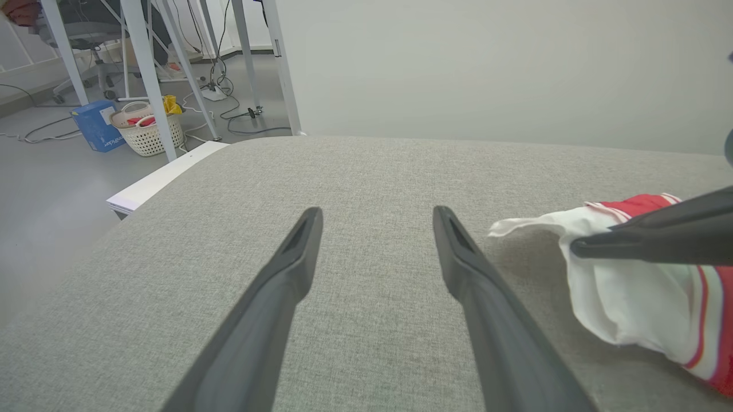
(1) How far away does point 87,85 sit from the point where this was shot, in mm? Use a full sentence.
Solution: Seen from the camera, point 87,85 lies at a depth of 1999 millimeters.
(2) Find the depth of point 421,337. Measure in mm. Use a full sentence.
Solution: The range from the camera to point 421,337 is 171 millimeters.
(3) Does point 130,124 fall at a range of less than 2800 millimeters from the camera? Write 1 for yes and 0 for no.
Solution: 1
(4) How much distance separates the camera from point 212,176, in mm? Use a full sentence.
Solution: The distance between the lens and point 212,176 is 353 millimeters.
(5) Point 419,120 closer than 1000 millimeters to the lens? Write 1 for yes and 0 for no.
Solution: 1
